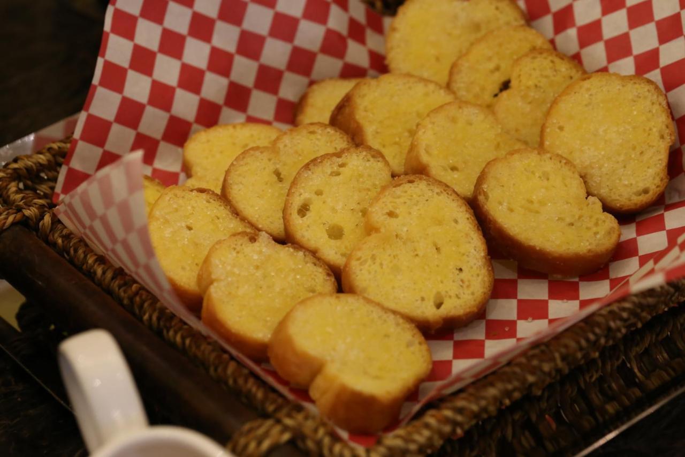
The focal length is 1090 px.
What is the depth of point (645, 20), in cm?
63.7
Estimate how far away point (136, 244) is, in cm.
50.1
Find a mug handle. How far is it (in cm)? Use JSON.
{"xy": [99, 388], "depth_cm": 39.7}
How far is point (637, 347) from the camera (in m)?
0.544
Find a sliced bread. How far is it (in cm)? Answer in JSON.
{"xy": [351, 358], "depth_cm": 49.0}
